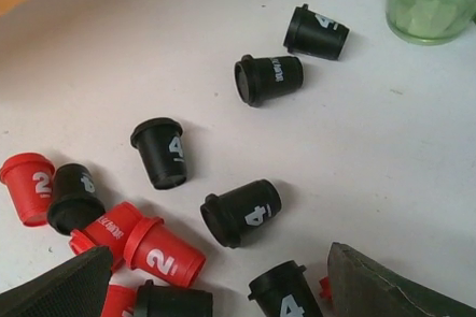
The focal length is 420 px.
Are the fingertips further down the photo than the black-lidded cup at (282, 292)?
no
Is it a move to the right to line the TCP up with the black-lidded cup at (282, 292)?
yes
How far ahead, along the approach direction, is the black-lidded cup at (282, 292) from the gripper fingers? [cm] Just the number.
2.6
